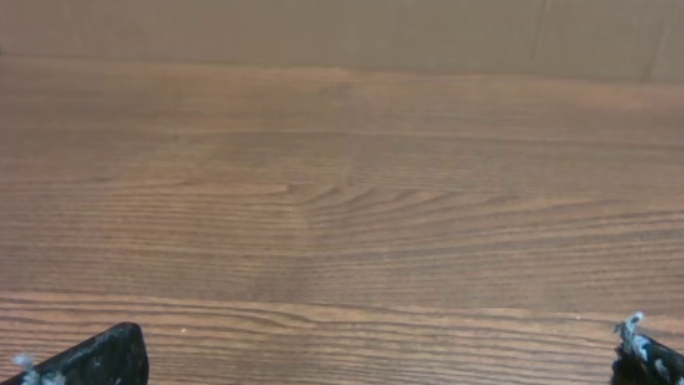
The spot at [338, 162] appears at a camera distance of 42.3 cm.
The depth of the spot at [52, 3] is 60.0 cm.
The spot at [681, 351] sits 25.5 cm from the camera.
When the spot at [263, 12] and the spot at [568, 376] are compared by camera distance, the farther is the spot at [263, 12].
Between the spot at [515, 124] and the spot at [39, 28], the object deeper in the scene is the spot at [39, 28].
